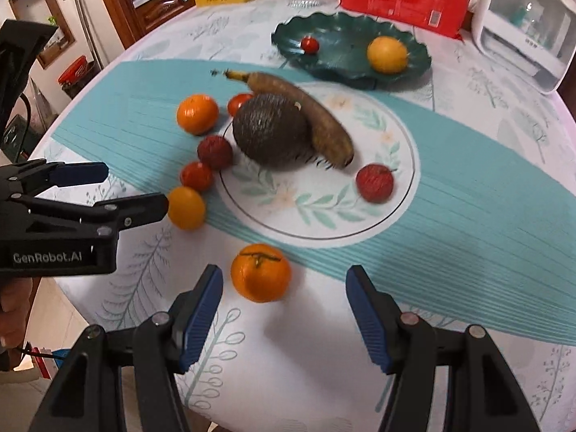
If you stood beside the camera facing the same way as the lens, which side is the yellow fruit located at (387,54) on, right or left?
Answer: right
If you crop this photo from the top edge downward, is the yellow fruit located at (387,54) the last of the two to be cut away, compared with the yellow-orange fruit located at (186,208)?
Answer: no
Swinging the camera right or left: which one points it more at the teal placemat located at (486,209)?
Answer: right
Would a person facing the camera see the red lychee to the right of the dark scaly fruit located at (271,132)?
Answer: no
